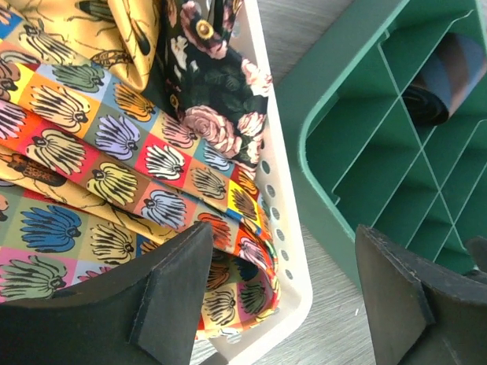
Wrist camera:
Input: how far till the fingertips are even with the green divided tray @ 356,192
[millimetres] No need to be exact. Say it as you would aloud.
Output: One hundred thirteen millimetres
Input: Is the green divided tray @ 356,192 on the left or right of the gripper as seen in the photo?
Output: Right
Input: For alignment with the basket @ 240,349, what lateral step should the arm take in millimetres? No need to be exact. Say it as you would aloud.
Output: Twenty-four millimetres left
